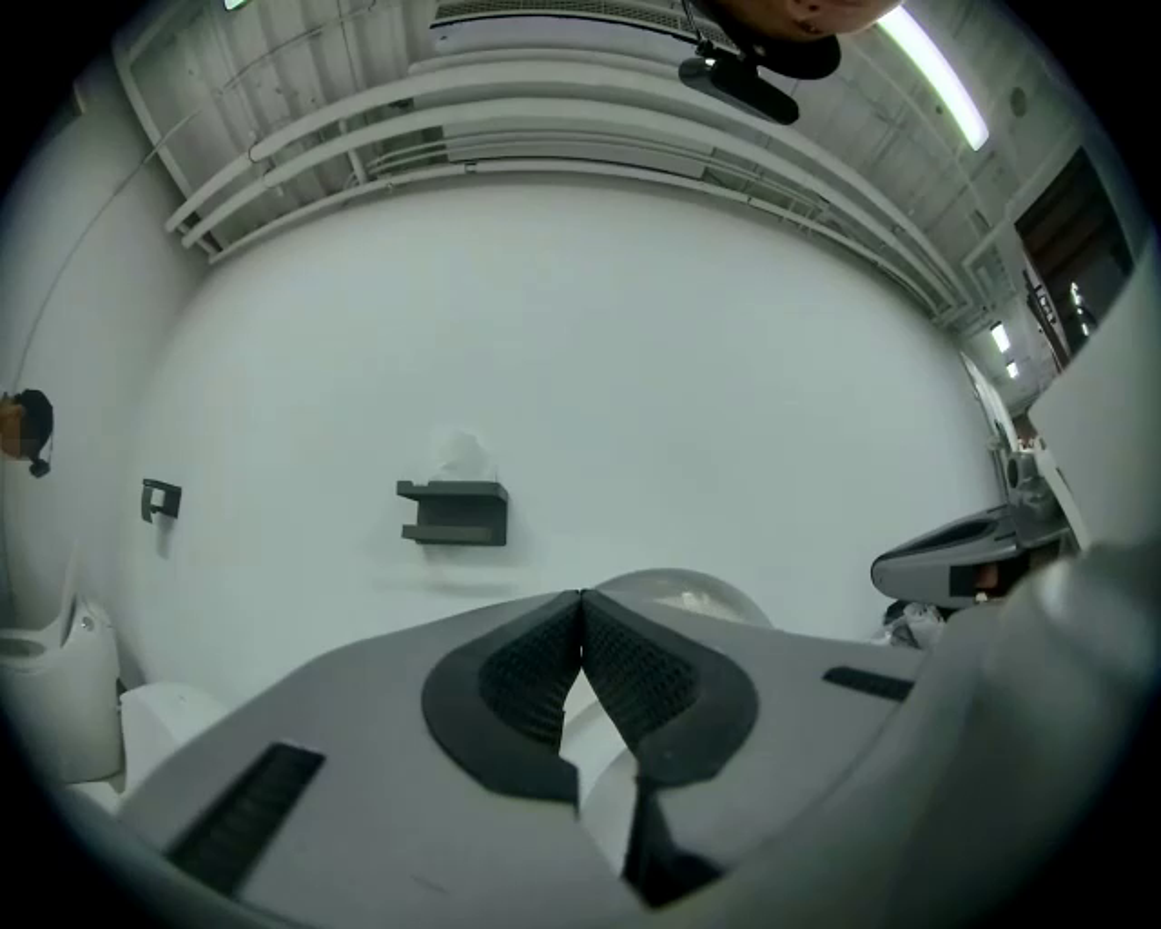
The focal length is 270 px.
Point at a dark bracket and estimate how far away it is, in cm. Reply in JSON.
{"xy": [450, 512], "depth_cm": 45.0}
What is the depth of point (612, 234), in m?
0.790
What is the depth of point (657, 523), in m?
0.491
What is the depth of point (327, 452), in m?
0.475
